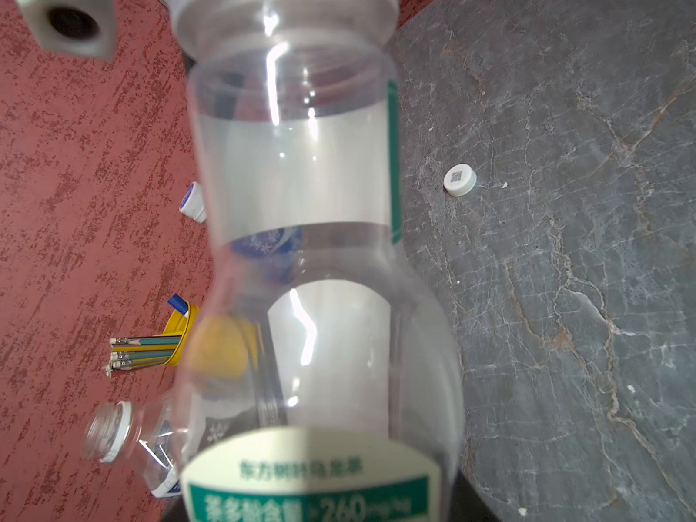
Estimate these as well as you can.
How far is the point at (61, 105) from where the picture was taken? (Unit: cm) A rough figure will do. Approximately 46cm.
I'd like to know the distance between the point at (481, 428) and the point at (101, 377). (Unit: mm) Approximately 567mm.
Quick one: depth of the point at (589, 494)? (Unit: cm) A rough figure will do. Approximately 18cm.
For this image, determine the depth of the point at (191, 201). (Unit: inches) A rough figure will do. Approximately 10in.
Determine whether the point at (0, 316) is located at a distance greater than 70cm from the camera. No.
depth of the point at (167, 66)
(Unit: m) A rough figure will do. Approximately 0.60m.
